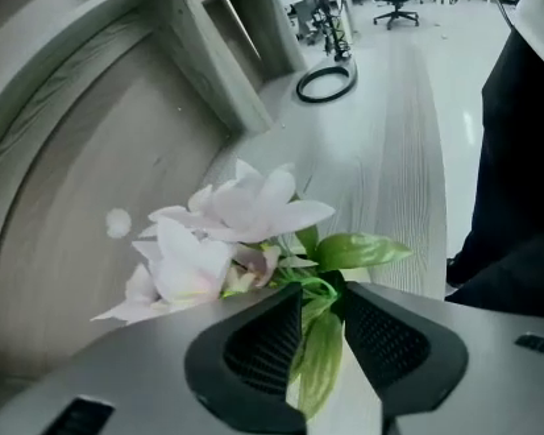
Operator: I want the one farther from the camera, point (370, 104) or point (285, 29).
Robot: Point (285, 29)
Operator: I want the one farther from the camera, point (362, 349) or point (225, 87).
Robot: Point (225, 87)
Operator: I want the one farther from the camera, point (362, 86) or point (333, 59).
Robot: Point (333, 59)
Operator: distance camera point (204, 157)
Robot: 0.44 m
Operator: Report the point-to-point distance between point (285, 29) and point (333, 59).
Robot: 0.16 m
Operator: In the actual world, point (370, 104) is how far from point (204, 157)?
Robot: 0.37 m
